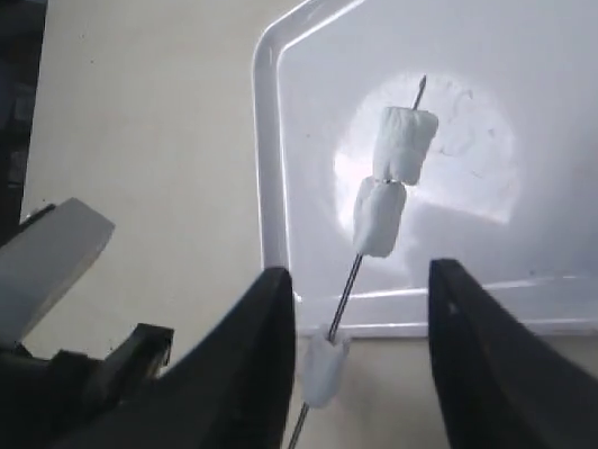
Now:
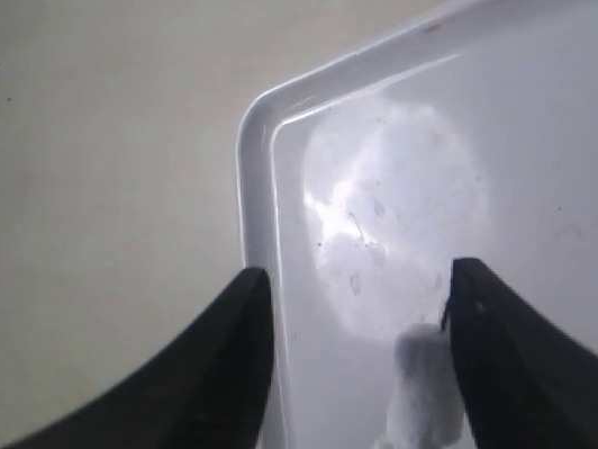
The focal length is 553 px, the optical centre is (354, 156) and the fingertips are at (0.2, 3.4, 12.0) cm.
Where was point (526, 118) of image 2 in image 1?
[447, 16]
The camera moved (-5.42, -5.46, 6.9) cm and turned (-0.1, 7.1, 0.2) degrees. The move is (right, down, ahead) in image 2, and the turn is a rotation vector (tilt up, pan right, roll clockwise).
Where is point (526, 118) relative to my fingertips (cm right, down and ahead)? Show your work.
Same point in image 1: (447, 16)
Lens distortion: small
Corrected for the turn = (447, 16) rotated by (0.1, -7.1, -0.2) degrees = (377, 17)
Shift in x = 377 - 526 = -149 px
Pixels from centre = 377 - 354 = 23 px
Depth = (focal length * move right - pixels from centre * move ahead) / shift = (553 * (-5.42) - 23 * 6.9) / (-149) = (-2997.26 - 158.7) / (-149) = -3155.96 / (-149) = 21.2 cm
Right of the camera = (x - centre x) * depth / focal length = (526 - 354) * 21.2 / 553 = 6.6 cm
Down from the camera = (y - centre y) * depth / focal length = (118 - 156) * 21.2 / 553 = -1.5 cm
From the fingertips = (right, down, depth) - fingertips = (6.6, -1.5, 21.2) - (0.2, 3.4, 12.0) = (6.4, -4.9, 9.2) cm
Would closing now pinch that exact spot? no
